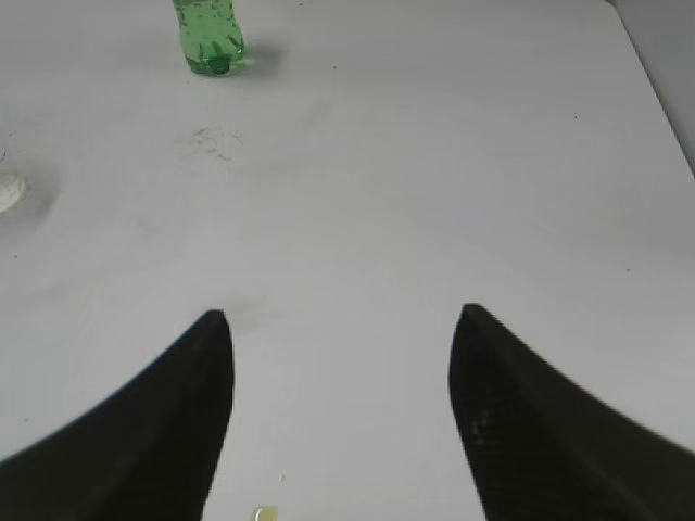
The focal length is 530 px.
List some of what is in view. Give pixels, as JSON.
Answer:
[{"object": "transparent cup", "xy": [9, 188]}, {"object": "small yellow drop", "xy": [263, 512]}]

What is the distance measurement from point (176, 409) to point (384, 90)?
0.480 m

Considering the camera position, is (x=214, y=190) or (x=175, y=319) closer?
(x=175, y=319)

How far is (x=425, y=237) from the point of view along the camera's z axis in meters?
0.415

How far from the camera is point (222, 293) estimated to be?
0.382m

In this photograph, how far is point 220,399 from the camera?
0.108 metres

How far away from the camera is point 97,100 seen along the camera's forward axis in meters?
0.513

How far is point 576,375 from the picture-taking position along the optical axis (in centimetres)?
34.7

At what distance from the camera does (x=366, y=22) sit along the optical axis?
1.960 ft

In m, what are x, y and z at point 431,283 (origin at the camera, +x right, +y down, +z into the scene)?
(0.060, 0.031, 0.388)

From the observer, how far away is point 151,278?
1.278ft

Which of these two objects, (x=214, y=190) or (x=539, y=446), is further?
(x=214, y=190)

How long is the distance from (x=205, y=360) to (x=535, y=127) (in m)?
0.459

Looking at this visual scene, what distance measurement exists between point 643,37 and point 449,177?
283mm

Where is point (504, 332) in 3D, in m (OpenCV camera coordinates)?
(0.031, 0.018, 0.106)

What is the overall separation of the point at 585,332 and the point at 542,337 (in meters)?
0.030

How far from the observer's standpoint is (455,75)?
1.771ft

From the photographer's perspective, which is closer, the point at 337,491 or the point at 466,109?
the point at 337,491
